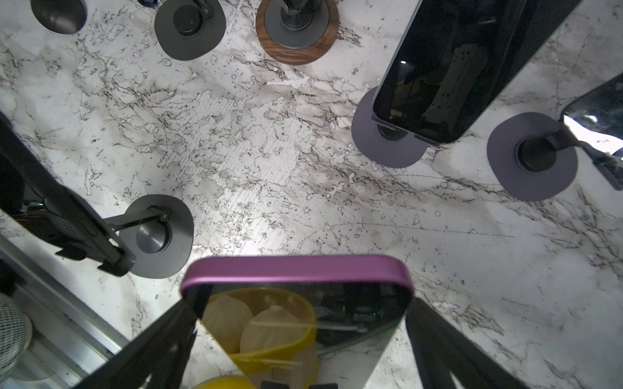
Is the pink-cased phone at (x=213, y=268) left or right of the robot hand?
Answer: I'd say left.
